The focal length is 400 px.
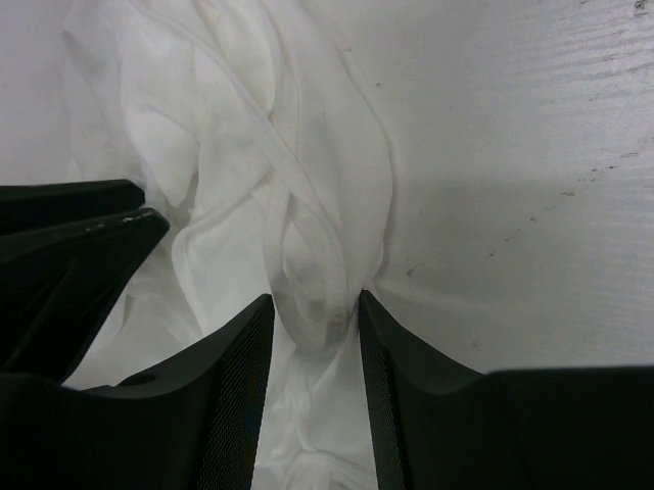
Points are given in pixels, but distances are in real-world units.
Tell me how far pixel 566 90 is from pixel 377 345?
3.50 inches

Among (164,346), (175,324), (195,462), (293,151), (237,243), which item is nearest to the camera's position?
(195,462)

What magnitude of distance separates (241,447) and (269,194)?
0.335ft

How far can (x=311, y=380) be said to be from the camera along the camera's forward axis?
18.2 centimetres

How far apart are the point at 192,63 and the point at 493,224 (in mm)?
134

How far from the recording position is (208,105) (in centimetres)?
16.5

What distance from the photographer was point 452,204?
0.136m

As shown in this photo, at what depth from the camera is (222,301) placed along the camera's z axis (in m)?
0.195

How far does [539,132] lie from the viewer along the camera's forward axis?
0.118 meters

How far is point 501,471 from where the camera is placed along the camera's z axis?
33mm

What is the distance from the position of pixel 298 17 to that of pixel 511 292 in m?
0.124

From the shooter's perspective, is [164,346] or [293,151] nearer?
[293,151]

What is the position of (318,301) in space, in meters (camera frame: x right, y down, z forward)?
(-0.004, 0.022, 0.167)

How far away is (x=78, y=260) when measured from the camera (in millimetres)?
149

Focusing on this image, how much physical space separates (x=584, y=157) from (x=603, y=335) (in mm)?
53

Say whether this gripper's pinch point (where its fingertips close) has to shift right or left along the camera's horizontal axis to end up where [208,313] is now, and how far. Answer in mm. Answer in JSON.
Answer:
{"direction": "left", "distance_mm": 54}

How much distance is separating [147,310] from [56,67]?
16.4 centimetres

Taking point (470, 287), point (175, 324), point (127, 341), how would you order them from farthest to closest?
point (127, 341)
point (175, 324)
point (470, 287)

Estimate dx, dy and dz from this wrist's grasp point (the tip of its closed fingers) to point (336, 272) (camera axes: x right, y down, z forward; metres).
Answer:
(0.008, -0.010, 0.011)

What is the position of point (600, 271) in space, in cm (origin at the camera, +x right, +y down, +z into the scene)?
(7.9, 0.7, 11.6)

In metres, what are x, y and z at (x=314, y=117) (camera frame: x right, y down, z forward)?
(-0.005, -0.049, 0.151)

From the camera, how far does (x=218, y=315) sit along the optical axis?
7.79 inches

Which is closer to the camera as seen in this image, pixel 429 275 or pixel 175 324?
pixel 429 275

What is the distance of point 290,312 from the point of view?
0.174 m

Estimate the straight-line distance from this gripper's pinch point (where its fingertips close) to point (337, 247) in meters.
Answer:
0.023

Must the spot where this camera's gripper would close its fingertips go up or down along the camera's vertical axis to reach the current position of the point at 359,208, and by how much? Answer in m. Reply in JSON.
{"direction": "up", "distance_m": 0.034}

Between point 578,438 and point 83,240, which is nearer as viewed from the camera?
point 578,438
